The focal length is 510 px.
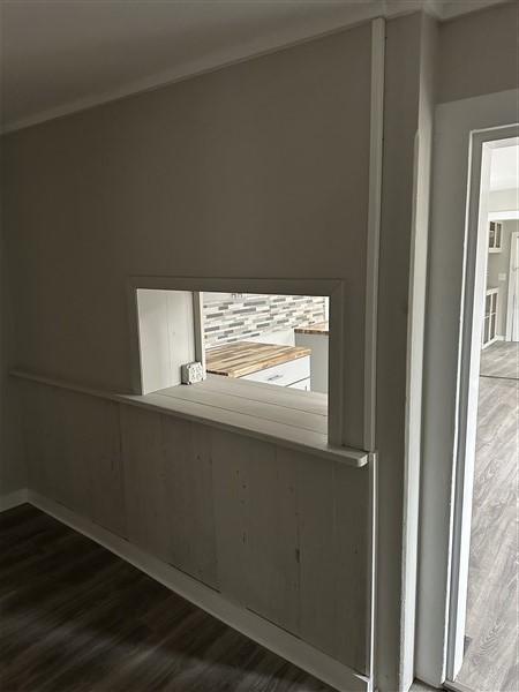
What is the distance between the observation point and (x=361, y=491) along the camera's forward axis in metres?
1.65

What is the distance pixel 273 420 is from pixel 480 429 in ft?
9.23

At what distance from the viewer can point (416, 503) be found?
167 centimetres

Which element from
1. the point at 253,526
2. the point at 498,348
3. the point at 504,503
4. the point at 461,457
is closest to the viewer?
the point at 461,457

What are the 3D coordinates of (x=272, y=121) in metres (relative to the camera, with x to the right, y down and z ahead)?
(0.04, -0.73, 1.67)

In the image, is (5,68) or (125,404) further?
(125,404)

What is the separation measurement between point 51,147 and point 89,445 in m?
1.48

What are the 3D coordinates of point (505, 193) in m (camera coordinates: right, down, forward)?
(2.42, -1.50, 5.04)

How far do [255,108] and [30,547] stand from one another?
2417 mm

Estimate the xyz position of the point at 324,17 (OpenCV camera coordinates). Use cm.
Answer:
(19, -94, 147)

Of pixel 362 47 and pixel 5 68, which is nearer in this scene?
pixel 362 47

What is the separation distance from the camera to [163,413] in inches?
85.7

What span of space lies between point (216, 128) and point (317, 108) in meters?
0.41

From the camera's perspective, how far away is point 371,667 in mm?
1735

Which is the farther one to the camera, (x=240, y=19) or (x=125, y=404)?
(x=125, y=404)

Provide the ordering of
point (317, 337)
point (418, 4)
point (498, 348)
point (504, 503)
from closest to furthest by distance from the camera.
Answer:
1. point (418, 4)
2. point (504, 503)
3. point (317, 337)
4. point (498, 348)

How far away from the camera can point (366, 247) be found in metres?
1.52

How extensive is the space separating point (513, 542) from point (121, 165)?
2663mm

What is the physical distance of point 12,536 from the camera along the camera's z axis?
281 cm

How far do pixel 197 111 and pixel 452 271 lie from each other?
3.51ft

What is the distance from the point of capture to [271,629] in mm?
1976

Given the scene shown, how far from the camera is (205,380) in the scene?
8.11 feet

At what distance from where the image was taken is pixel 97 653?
6.56 feet
